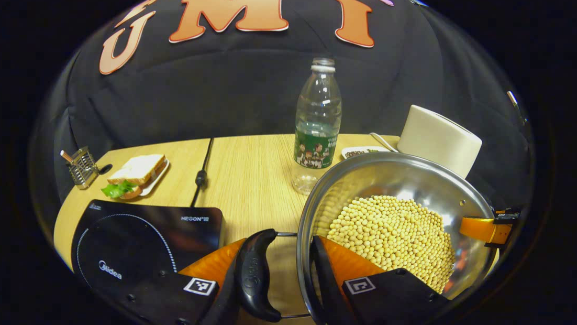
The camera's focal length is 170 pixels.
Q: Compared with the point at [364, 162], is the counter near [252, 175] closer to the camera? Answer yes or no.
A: No.
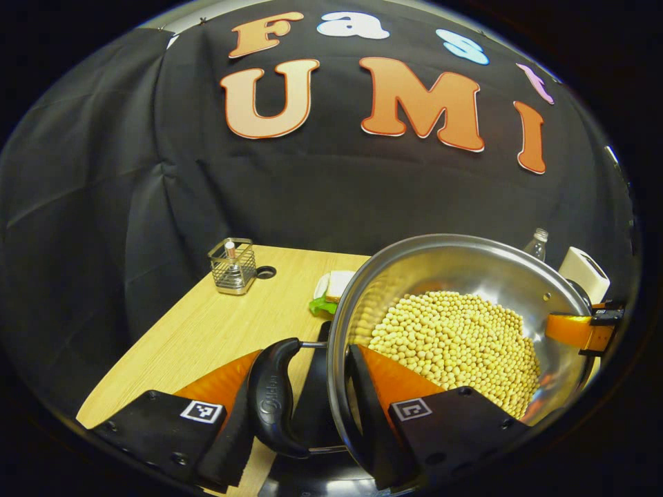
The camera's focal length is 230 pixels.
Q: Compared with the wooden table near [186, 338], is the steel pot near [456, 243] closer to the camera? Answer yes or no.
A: Yes.
